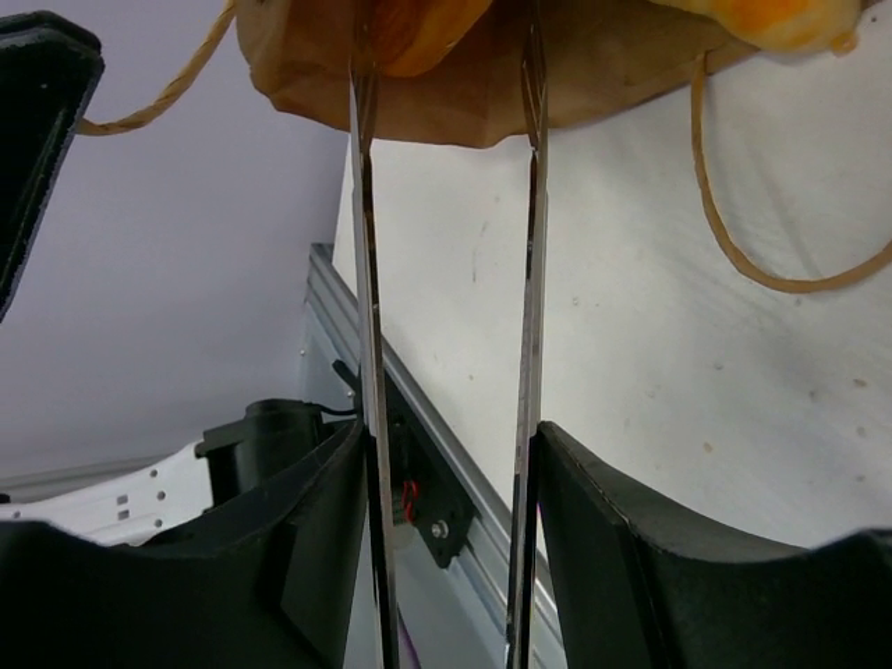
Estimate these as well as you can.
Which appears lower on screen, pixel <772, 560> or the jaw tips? In the shot, pixel <772, 560> appears lower than the jaw tips.
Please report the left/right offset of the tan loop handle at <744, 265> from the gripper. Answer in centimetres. 11.2cm right, approximately.
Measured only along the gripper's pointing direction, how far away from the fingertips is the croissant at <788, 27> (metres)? Approx. 0.111m.
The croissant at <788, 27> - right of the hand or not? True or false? True.
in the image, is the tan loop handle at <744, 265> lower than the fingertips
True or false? False.
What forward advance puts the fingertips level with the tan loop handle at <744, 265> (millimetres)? 75mm or so.
